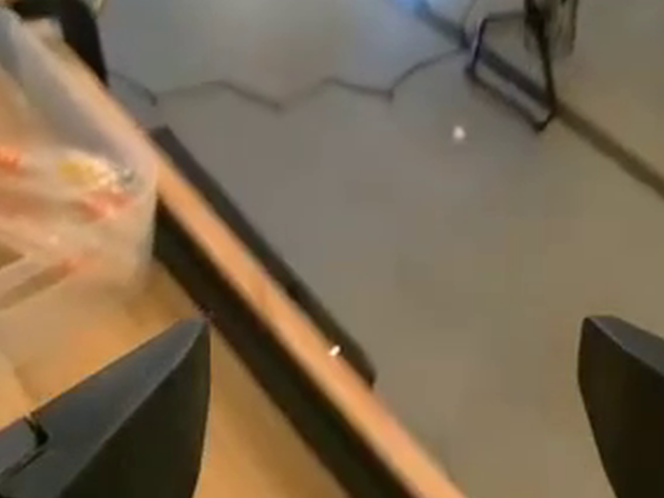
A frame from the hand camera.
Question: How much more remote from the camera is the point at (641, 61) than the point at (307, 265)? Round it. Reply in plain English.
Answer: That's about 2 ft.

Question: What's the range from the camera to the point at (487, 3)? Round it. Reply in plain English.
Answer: It's roughly 7 ft from the lens.

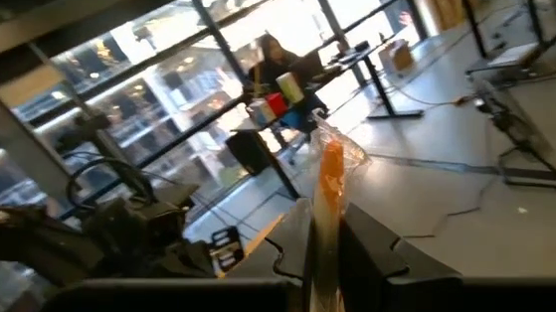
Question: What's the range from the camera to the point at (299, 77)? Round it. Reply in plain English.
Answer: It's roughly 9 ft from the lens.

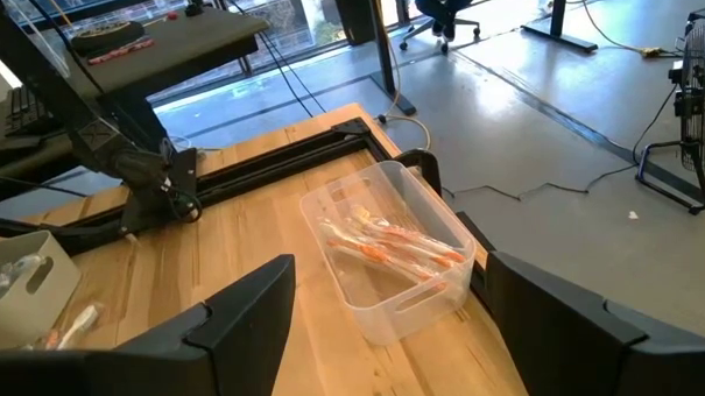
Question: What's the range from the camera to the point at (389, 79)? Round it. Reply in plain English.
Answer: It's roughly 9 ft from the lens.

